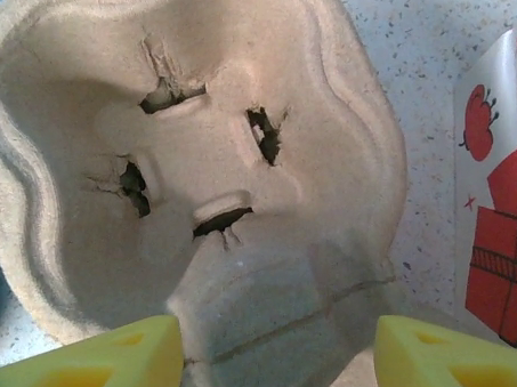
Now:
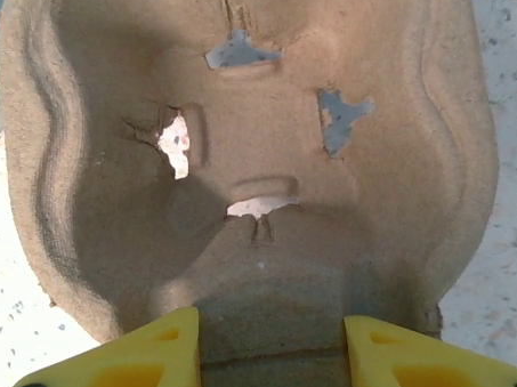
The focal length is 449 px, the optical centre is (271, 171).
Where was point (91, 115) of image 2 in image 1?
moved
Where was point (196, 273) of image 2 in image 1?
moved
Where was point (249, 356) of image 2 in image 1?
moved
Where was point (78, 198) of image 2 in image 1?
moved
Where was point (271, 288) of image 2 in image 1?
moved
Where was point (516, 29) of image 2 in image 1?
out of view
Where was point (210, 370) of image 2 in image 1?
on the gripper
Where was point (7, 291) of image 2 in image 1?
out of view
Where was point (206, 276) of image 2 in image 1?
moved
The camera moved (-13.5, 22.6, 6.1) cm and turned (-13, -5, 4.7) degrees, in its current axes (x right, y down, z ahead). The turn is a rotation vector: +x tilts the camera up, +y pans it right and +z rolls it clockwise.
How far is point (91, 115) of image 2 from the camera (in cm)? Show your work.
Match in image 1: it moved, so can't triangulate
Depth ~ 10.3 cm
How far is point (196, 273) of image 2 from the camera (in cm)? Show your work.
Match in image 1: it moved, so can't triangulate
Depth ~ 9.9 cm
